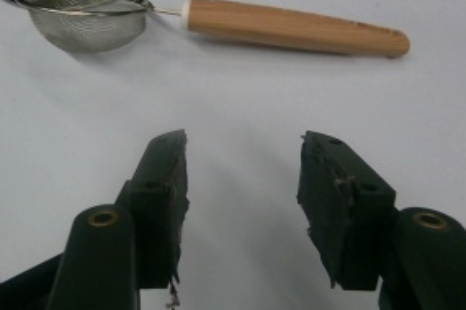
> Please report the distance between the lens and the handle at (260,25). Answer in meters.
~0.184 m.
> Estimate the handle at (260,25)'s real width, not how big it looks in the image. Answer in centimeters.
~1.8 cm.
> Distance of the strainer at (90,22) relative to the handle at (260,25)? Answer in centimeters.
~8.5 cm.
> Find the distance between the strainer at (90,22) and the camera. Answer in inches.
~6.6 in.
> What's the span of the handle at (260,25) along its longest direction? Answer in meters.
~0.122 m.
